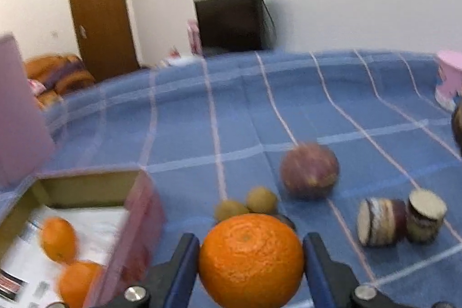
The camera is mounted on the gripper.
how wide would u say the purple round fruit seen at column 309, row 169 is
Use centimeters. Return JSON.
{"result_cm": 4.8}

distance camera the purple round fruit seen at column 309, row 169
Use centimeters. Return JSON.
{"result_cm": 21.2}

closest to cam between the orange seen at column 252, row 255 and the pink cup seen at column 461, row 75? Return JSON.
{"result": "orange"}

